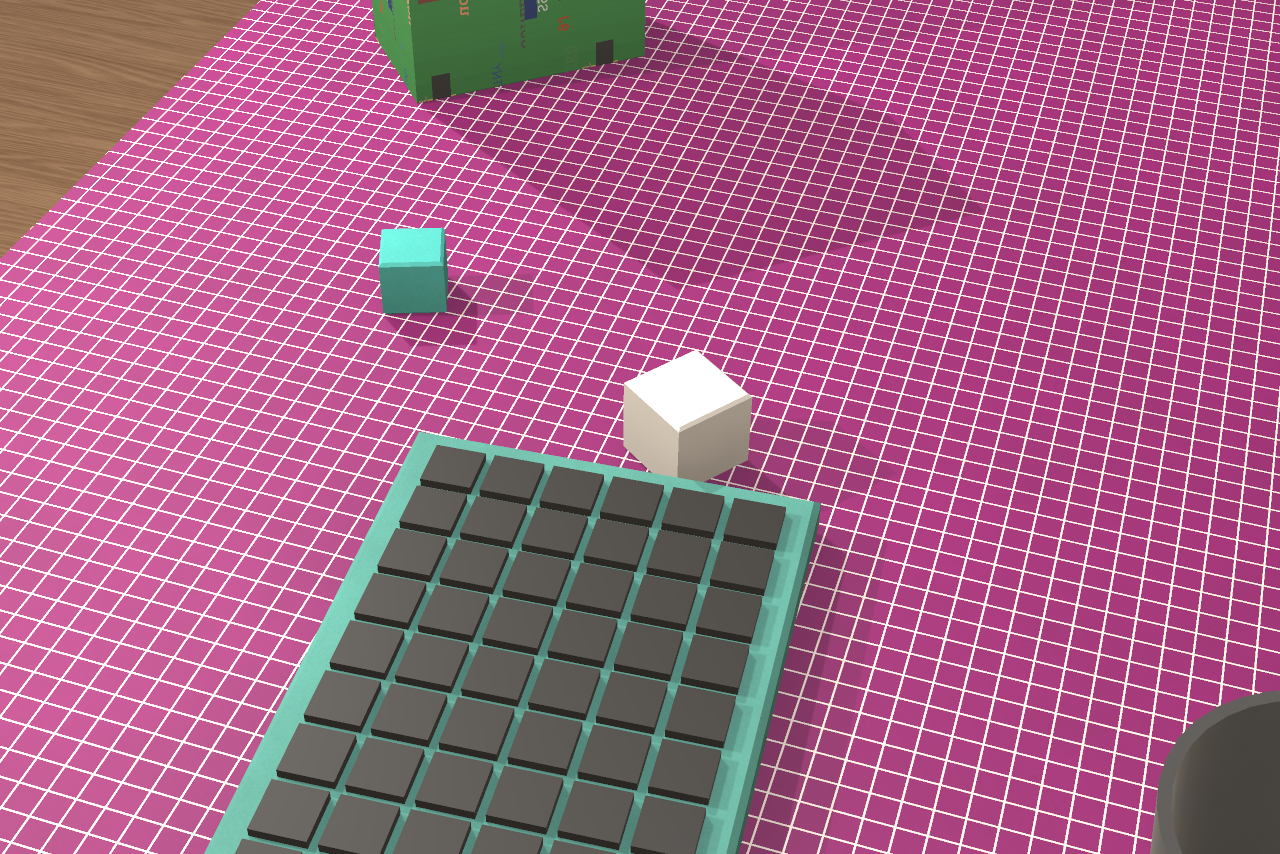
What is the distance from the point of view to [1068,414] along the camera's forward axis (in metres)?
0.600

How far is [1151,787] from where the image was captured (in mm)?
485

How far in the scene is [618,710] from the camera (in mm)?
481

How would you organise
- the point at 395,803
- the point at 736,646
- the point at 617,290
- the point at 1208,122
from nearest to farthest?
the point at 395,803
the point at 736,646
the point at 617,290
the point at 1208,122

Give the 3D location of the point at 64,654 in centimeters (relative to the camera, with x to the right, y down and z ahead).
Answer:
(-16.6, 6.6, 51.6)

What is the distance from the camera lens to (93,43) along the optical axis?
2304 millimetres

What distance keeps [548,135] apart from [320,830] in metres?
0.352

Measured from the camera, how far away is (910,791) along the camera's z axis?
0.483 metres

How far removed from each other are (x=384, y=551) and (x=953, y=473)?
185 millimetres

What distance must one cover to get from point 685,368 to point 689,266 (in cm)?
9.8

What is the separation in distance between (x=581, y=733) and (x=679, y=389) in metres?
0.129

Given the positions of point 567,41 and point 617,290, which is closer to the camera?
point 617,290

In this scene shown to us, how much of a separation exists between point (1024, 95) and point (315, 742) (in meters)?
0.435

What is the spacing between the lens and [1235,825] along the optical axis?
41.1 cm

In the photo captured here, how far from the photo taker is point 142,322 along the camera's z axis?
631 mm

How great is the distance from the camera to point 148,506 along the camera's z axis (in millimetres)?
562

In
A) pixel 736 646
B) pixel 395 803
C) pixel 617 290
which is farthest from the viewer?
pixel 617 290

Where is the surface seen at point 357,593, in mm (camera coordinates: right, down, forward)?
(-82, 48, 516)

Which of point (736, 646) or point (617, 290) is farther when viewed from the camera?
point (617, 290)

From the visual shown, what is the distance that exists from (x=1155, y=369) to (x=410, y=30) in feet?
1.052

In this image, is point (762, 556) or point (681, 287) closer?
point (762, 556)

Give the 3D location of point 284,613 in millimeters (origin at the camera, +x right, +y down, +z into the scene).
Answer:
(-105, 55, 529)

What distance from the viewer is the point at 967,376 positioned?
2.015ft
